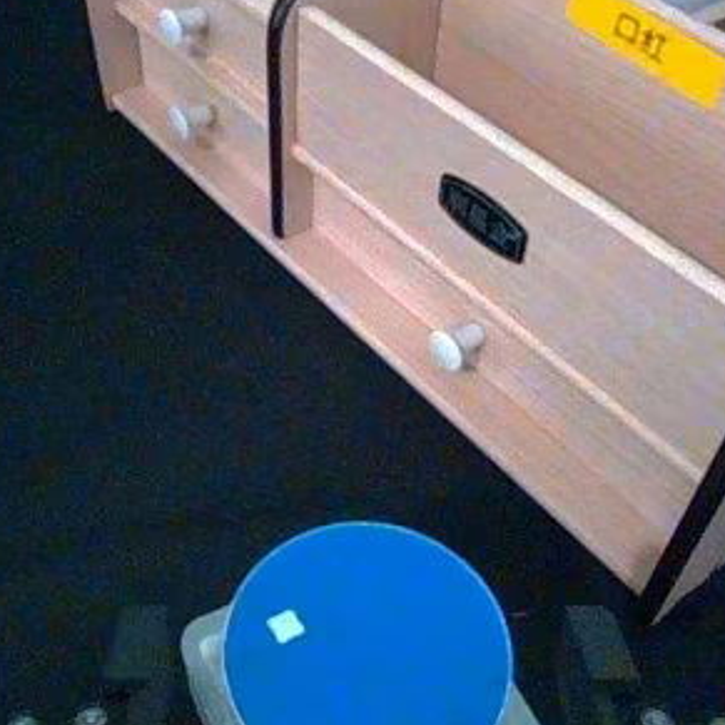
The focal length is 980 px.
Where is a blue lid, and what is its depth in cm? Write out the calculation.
Pixel: (367, 639)
Edges: (225, 660), (511, 660)
Size in the image = 511 - 225 = 286 px
Physical size: about 5.3 cm
Distance from the camera = focal length * physical size / size in the image = 980 * 5.3 / 286 = 18.2 cm
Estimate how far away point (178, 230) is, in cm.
34.4
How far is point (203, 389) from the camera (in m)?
0.296
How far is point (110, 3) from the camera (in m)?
0.360
